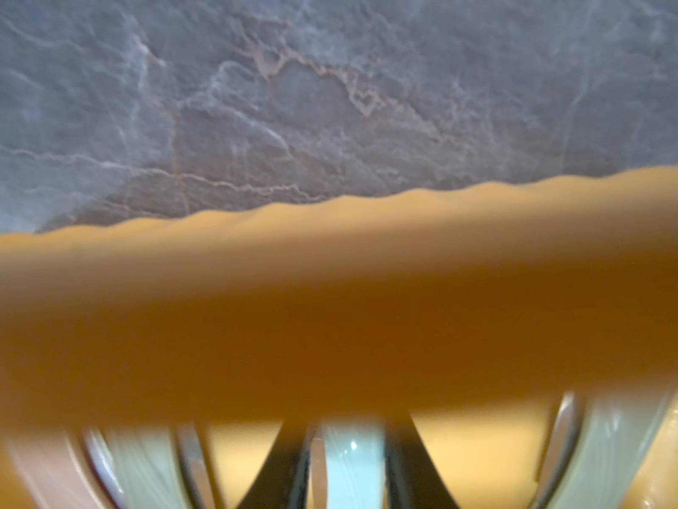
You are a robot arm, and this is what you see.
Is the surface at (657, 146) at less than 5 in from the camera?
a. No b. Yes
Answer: b
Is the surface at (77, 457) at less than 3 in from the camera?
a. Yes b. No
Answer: b
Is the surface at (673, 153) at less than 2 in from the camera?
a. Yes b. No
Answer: b
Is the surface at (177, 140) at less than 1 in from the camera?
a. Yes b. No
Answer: b
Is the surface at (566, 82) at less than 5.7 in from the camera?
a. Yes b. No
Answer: a
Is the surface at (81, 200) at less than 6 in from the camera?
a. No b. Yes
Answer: b
